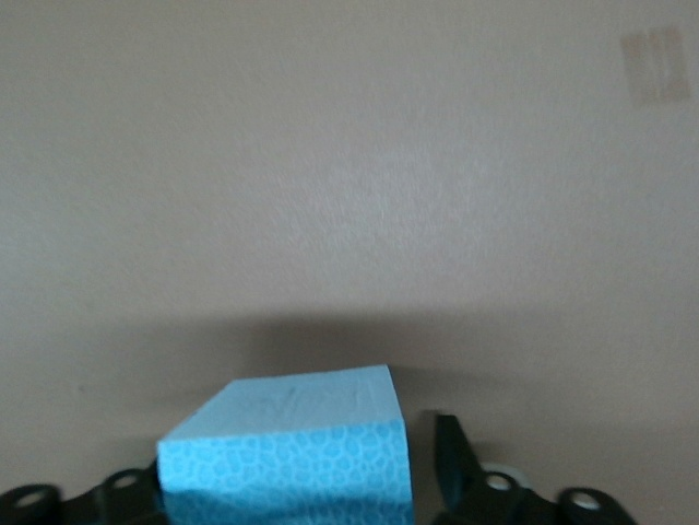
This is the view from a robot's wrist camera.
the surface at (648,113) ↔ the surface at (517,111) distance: 1.8 inches
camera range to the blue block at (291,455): 4.0 inches
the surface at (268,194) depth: 6.0 inches
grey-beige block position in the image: grey-beige block not visible
